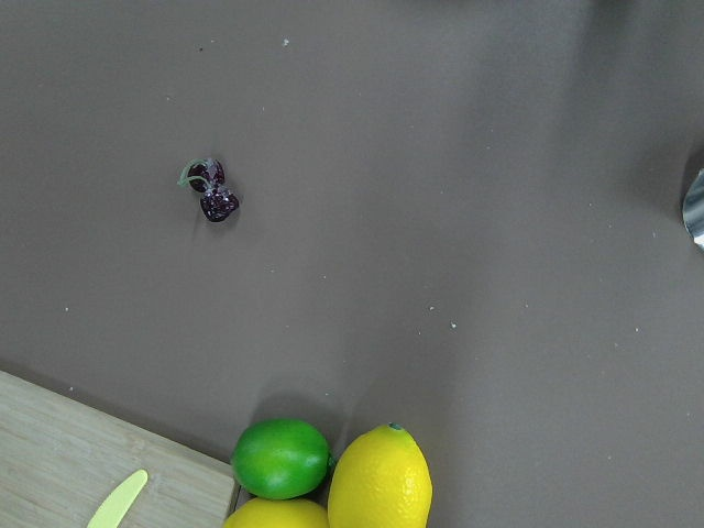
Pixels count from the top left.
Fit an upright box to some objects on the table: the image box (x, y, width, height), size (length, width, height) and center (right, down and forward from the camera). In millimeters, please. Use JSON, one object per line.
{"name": "green lime", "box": [231, 419, 100, 80], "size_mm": [63, 49, 50], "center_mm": [-46, 134, 363]}
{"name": "dark red cherry", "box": [186, 158, 38, 35], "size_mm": [24, 24, 29], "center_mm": [-112, -67, 388]}

